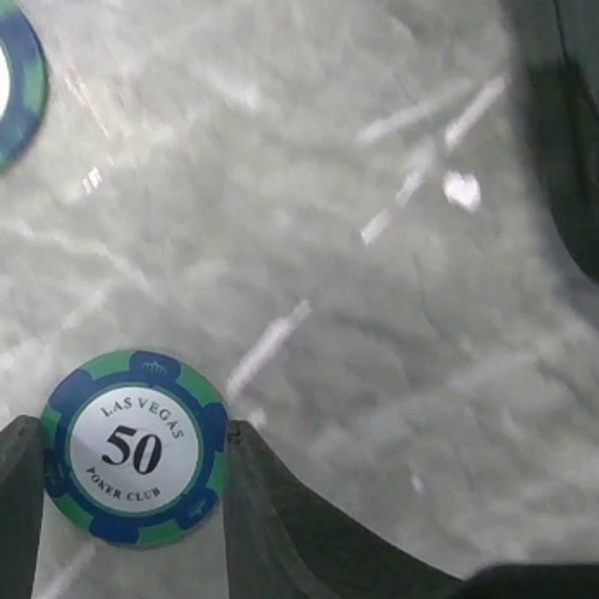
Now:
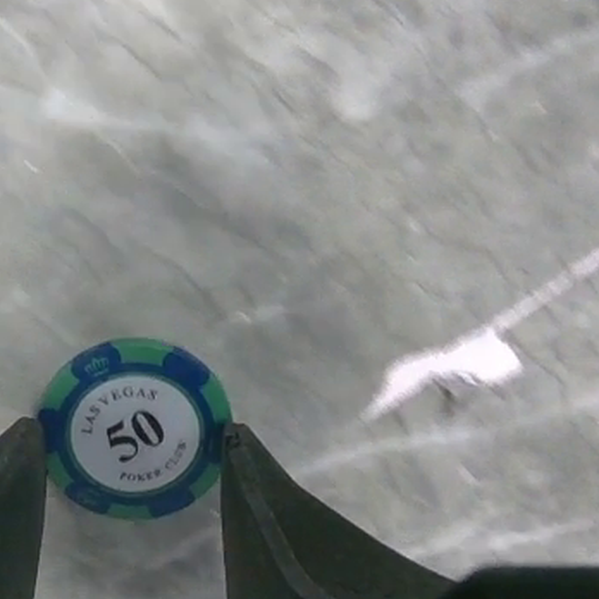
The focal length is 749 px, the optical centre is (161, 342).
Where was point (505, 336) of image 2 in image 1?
out of view
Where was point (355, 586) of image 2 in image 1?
on the gripper
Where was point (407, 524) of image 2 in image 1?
out of view
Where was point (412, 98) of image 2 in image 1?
out of view
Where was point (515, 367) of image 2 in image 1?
out of view
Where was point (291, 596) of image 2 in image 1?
on the gripper
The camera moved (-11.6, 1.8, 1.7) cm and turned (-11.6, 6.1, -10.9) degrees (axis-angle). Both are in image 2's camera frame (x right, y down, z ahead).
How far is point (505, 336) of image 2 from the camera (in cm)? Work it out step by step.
Match in image 1: out of view, so can't triangulate
Depth ≈ 14.9 cm
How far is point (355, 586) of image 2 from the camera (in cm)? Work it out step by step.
Match in image 1: it moves with the camera, so can't triangulate
Depth ≈ 6.9 cm
